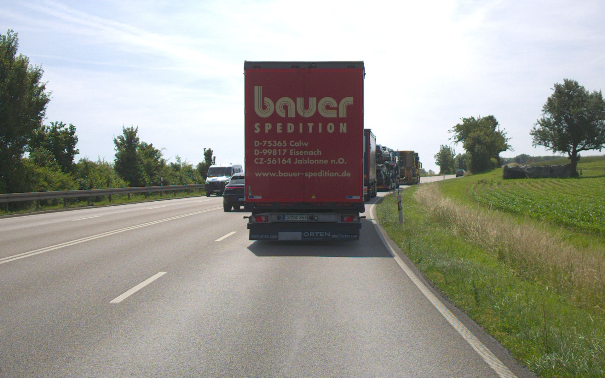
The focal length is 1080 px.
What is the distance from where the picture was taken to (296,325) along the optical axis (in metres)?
10.9

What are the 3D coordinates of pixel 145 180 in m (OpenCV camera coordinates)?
(-10.64, -0.29, 74.16)

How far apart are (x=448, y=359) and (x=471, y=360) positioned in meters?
0.25

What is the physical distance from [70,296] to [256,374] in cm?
573

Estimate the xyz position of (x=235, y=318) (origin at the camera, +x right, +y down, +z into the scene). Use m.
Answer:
(-0.68, 1.39, 11.35)

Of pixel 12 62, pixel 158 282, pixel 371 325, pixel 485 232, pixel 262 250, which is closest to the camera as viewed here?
pixel 371 325

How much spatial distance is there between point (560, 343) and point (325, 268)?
862 cm

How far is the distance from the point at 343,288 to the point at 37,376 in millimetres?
6927

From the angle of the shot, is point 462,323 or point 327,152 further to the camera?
point 327,152

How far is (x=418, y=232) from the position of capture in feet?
87.6

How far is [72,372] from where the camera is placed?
8.24m

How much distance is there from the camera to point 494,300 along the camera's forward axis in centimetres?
1288

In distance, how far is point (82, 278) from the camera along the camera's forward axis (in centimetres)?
1576

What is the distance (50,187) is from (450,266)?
1561 inches

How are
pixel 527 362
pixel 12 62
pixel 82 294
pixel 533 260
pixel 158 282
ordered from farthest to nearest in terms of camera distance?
pixel 12 62 → pixel 533 260 → pixel 158 282 → pixel 82 294 → pixel 527 362

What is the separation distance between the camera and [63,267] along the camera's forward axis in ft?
57.7

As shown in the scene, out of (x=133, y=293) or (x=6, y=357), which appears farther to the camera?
(x=133, y=293)

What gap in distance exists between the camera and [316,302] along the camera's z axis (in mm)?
12743

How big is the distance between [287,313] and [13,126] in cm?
3950

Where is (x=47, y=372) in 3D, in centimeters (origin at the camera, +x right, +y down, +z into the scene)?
(-195, 143, 829)

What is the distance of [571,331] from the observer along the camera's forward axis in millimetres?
9998

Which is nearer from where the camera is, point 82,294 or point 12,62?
point 82,294

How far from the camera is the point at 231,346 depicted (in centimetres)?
952
